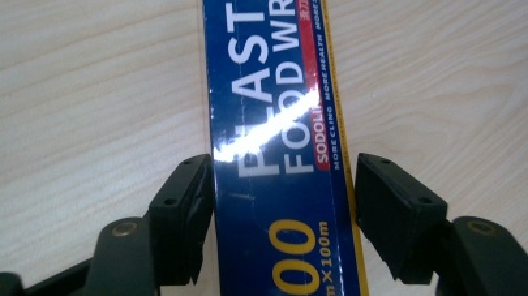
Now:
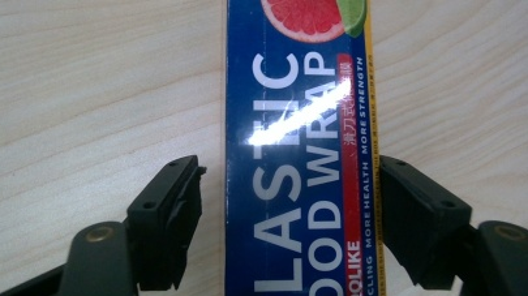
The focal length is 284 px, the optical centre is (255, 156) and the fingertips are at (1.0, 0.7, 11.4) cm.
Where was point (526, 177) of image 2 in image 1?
[469, 96]
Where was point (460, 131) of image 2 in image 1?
[410, 57]
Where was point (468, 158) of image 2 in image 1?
[418, 80]
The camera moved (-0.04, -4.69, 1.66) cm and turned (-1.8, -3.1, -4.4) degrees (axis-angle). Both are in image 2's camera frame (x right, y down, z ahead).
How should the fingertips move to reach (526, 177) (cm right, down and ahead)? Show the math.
Same point in image 1: (469, 96)
Lens distortion: small
With the camera's turn undone = (469, 96) rotated by (1.8, 3.1, 4.4) degrees = (500, 102)
Parallax in y = 102 − 177 = -75 px
Pixels from centre = 102 − 156 = -54 px
Depth = (focal length × move down − pixels from centre × move ahead) ÷ parallax = (284 × (-4.69) − (-54) × 1.66) ÷ (-75) = (-1331.96 − (-89.64)) ÷ (-75) = -1242.32 ÷ (-75) = 16.6 cm
Right of the camera ≈ 16.0 cm
Down from the camera ≈ 1.2 cm
From the fingertips = (right, down, depth) − fingertips = (16.0, 1.2, 16.6) − (1.0, 0.7, 11.4) = (15.0, 0.5, 5.2) cm
Would closing now pinch that exact spot? no
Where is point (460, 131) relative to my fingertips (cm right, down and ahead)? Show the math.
Same point in image 1: (410, 57)
Lens distortion: small
With the camera's turn undone = (410, 57) rotated by (1.8, 3.1, 4.4) degrees = (440, 57)
Parallax in y = 57 − 131 = -74 px
Pixels from centre = 57 − 156 = -99 px
Depth = (focal length × move down − pixels from centre × move ahead) ÷ parallax = (284 × (-4.69) − (-99) × 1.66) ÷ (-74) = (-1331.96 − (-164.34)) ÷ (-74) = -1167.62 ÷ (-74) = 15.8 cm
Right of the camera = (x − centre x) × depth ÷ focal length = (460 − 255) × 15.8 ÷ 284 = 11.4 cm
Down from the camera = (y − centre y) × depth ÷ focal length = (131 − 156) × 15.8 ÷ 284 = -1.4 cm
From the fingertips = (right, down, depth) − fingertips = (11.4, -1.4, 15.8) − (1.0, 0.7, 11.4) = (10.4, -2.1, 4.4) cm
Would closing now pinch that exact spot? no
